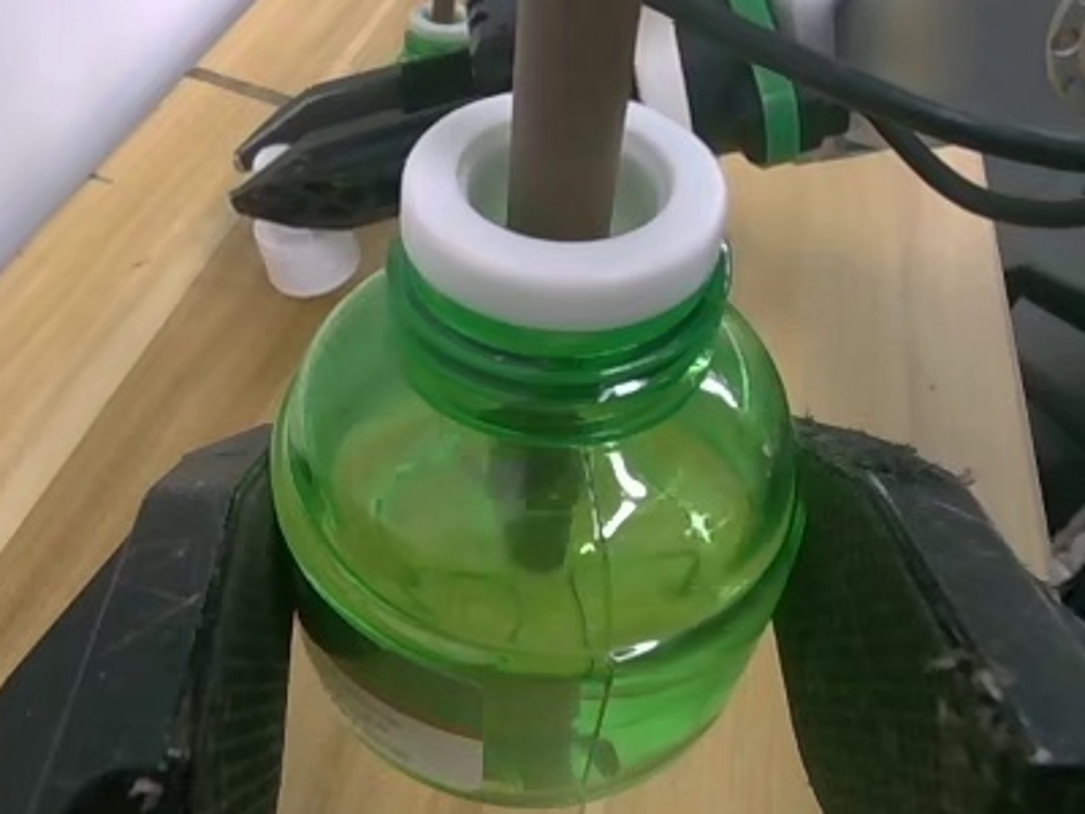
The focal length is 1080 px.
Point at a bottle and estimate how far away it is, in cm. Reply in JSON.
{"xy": [533, 443], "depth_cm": 7.3}
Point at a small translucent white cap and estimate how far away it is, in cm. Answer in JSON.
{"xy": [310, 261], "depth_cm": 29.5}
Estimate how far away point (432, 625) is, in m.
0.075
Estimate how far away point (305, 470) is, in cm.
8.0
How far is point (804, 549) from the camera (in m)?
0.084
